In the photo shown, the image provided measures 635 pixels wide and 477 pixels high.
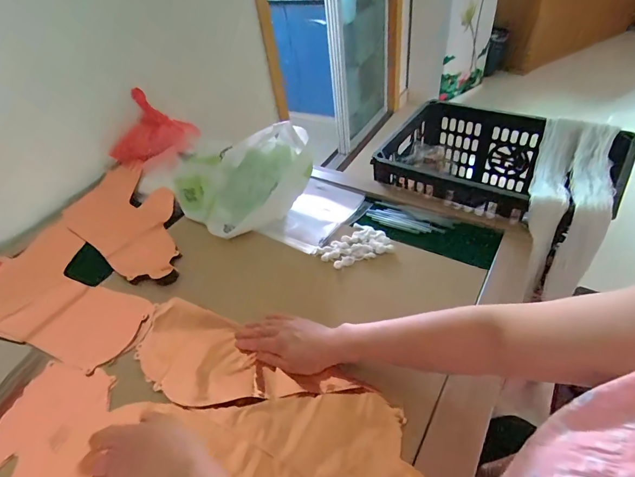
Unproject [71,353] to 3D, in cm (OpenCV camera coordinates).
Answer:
(-38.0, 17.7, 57.1)

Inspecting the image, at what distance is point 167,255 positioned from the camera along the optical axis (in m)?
0.695

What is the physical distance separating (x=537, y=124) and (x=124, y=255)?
927mm

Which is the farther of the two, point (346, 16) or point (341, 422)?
point (346, 16)

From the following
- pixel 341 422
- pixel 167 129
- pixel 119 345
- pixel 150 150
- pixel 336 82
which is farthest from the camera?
pixel 336 82

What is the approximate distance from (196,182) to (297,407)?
0.501 meters

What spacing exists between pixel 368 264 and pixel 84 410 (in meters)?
0.467

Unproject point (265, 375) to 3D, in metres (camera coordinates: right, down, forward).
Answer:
(-0.072, 0.190, 0.512)

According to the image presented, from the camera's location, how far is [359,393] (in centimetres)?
48.1

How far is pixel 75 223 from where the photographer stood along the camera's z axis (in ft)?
2.579

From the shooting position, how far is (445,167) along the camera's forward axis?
3.321ft

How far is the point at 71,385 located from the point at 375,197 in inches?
24.01

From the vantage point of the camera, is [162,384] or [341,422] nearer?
[341,422]

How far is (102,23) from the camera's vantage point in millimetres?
964

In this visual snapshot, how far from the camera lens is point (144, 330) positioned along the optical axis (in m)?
0.585

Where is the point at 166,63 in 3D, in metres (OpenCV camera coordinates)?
(-0.444, -0.515, 1.088)

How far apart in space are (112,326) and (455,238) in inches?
23.93

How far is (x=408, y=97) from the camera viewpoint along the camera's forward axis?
272.7 centimetres

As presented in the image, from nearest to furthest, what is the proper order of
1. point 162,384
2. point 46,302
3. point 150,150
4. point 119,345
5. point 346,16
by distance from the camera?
point 162,384, point 119,345, point 46,302, point 150,150, point 346,16

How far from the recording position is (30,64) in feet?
2.487

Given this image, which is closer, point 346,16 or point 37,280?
point 37,280

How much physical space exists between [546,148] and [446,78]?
6.418 feet

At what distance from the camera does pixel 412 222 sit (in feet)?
2.345
